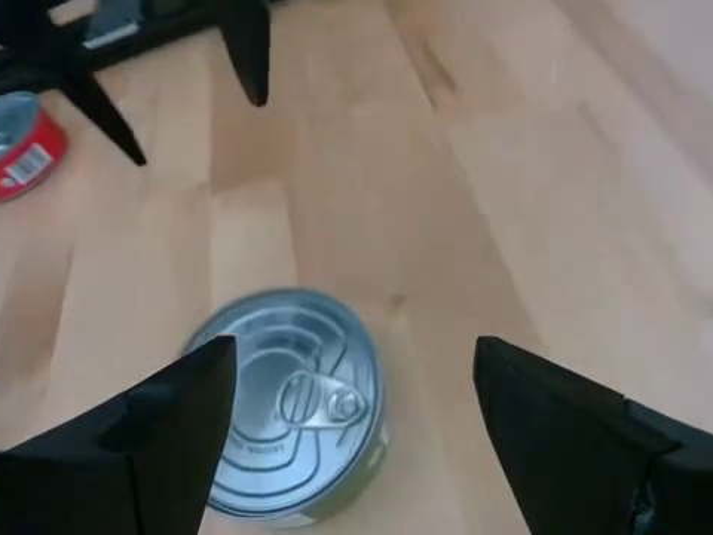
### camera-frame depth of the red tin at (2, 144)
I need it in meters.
Approximately 0.32 meters.

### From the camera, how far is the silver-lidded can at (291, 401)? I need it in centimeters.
Approximately 17 centimeters.

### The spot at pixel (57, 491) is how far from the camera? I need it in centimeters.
Approximately 4 centimeters.

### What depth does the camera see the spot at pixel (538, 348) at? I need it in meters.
Approximately 0.19 meters.

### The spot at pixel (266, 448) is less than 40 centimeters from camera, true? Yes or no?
Yes.

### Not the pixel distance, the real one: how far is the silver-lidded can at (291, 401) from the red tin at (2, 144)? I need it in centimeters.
Approximately 31 centimeters.

